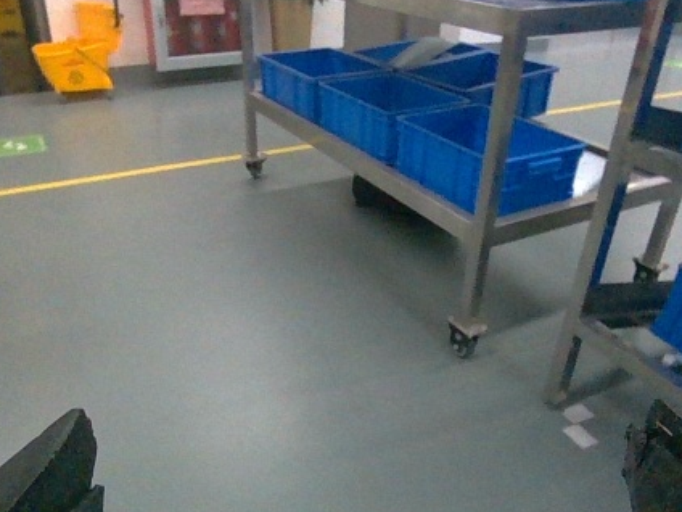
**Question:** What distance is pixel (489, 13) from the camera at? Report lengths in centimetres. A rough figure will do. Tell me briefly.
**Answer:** About 144 cm from the camera.

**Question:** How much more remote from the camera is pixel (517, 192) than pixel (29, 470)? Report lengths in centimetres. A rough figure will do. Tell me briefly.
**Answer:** 156 cm, approximately.

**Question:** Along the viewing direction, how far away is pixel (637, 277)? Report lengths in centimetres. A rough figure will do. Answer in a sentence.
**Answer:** The depth is 217 cm.

